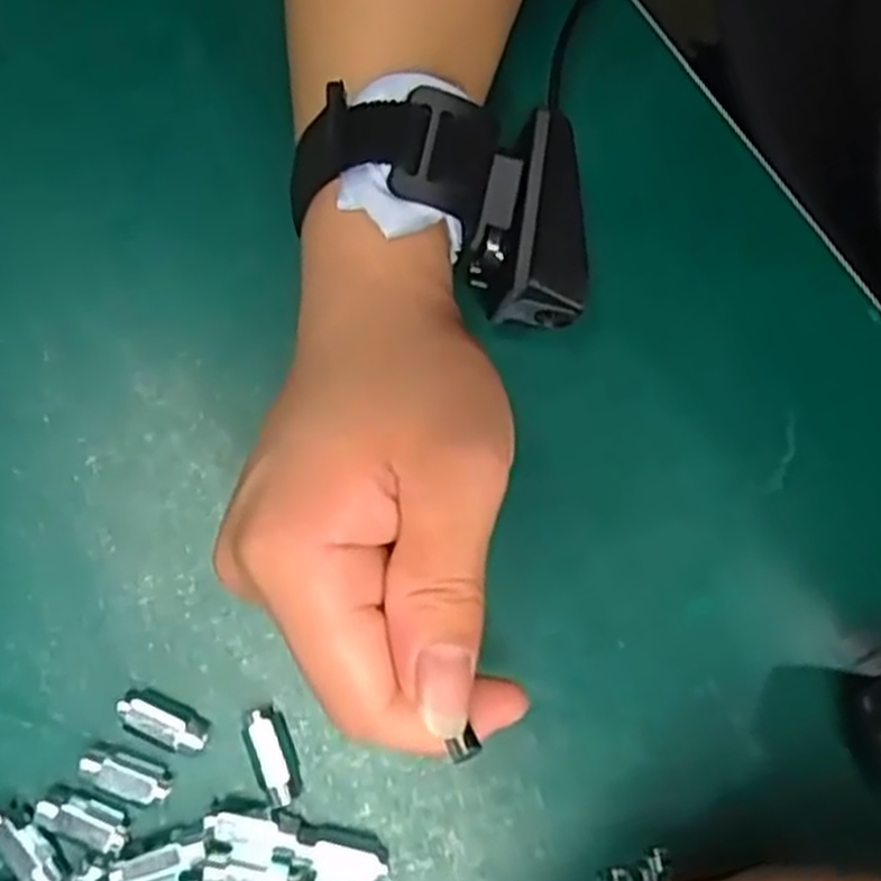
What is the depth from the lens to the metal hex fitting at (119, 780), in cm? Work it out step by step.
Edge pixels: (79, 761), (169, 793)
True span parallel to the image plane ≈ 2.8 cm
Apparent span = sqrt((169 - 79)^2 + (793 - 761)^2) = 96 px
Focal length ≈ 900 px
Depth = focal length * true span / apparent span = 900 * 2.8 / 96 = 26.2 cm
